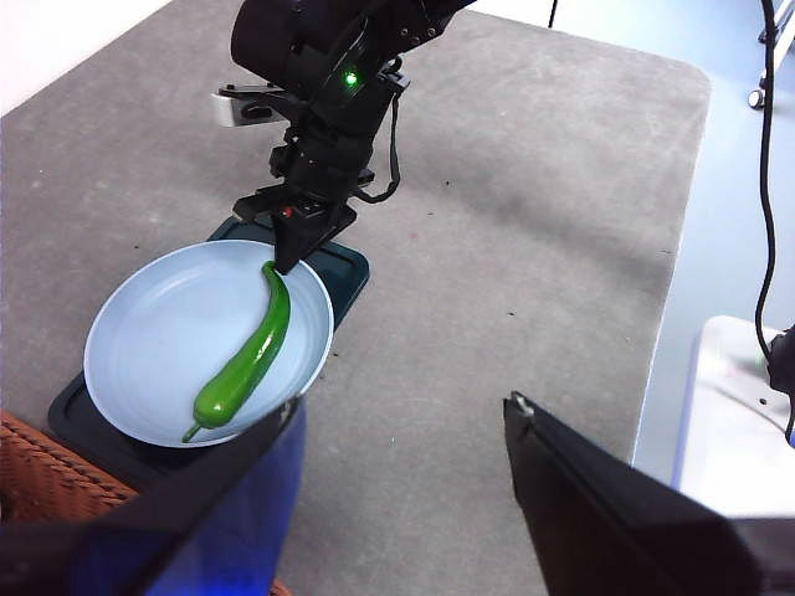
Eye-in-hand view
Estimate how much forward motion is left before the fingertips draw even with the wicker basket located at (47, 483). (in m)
About 0.201 m.

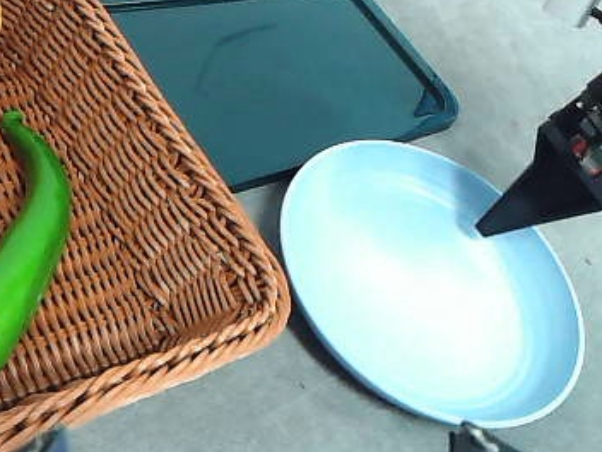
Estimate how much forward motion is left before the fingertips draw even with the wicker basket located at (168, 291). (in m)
About 0.240 m.

